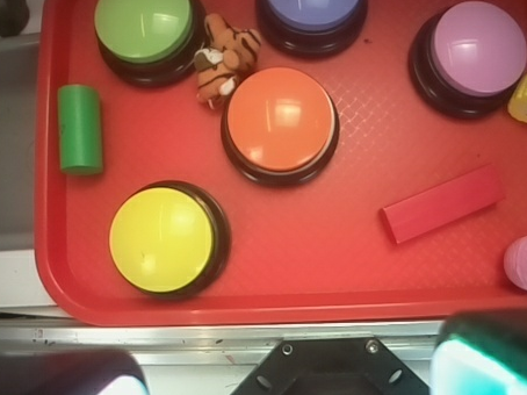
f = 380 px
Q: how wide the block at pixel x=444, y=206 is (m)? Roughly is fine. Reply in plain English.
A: Edge to edge, the block at pixel x=444, y=206 spans 0.03 m.
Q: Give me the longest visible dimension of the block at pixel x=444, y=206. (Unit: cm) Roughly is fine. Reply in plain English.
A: Taking its longest dimension, the block at pixel x=444, y=206 measures about 10 cm.
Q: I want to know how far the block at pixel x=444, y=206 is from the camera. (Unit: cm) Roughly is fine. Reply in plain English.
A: In this image, the depth of the block at pixel x=444, y=206 is roughly 28 cm.
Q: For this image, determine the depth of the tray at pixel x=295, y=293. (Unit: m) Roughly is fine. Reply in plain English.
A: The tray at pixel x=295, y=293 appears at a camera distance of 0.29 m.
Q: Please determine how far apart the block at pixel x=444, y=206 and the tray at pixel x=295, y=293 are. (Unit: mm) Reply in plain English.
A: The straight-line distance between the block at pixel x=444, y=206 and the tray at pixel x=295, y=293 is 129 mm.
